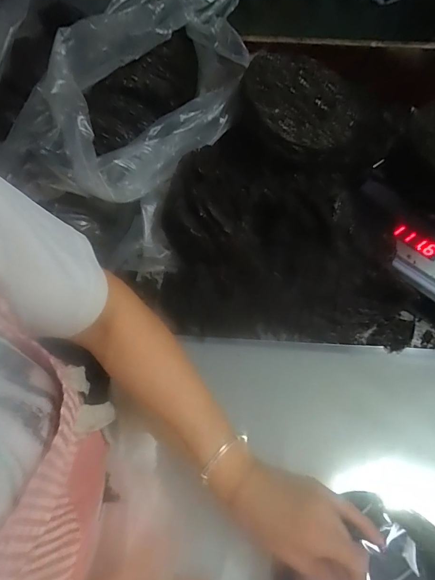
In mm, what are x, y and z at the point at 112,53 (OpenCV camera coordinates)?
(-200, -451, 703)

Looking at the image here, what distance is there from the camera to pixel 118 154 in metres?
0.582

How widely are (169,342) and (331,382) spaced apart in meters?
0.244

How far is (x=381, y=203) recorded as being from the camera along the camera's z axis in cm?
61.1

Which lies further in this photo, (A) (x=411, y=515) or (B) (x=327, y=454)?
(B) (x=327, y=454)

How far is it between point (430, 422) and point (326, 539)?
0.234m

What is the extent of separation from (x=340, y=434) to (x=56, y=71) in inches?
26.48

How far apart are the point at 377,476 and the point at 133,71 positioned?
80.1 centimetres

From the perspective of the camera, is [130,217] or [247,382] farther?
[130,217]

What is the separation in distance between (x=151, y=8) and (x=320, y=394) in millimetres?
832

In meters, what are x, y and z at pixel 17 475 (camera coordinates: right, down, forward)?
(-0.120, 0.111, 0.223)

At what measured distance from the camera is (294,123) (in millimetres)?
587

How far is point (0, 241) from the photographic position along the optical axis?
0.249 metres

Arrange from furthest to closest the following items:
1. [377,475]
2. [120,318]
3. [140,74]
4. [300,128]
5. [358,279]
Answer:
[140,74]
[300,128]
[358,279]
[377,475]
[120,318]

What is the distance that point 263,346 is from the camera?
53.7 centimetres

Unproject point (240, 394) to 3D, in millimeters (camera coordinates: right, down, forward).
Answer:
(32, 146, 519)

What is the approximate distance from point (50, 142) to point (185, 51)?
562mm

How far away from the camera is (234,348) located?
1.744ft

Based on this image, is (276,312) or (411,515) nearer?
(411,515)

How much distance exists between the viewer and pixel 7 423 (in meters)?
0.222

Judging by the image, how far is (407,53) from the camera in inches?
29.40

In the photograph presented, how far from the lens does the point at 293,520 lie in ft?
1.034

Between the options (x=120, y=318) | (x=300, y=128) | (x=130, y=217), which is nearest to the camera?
(x=120, y=318)
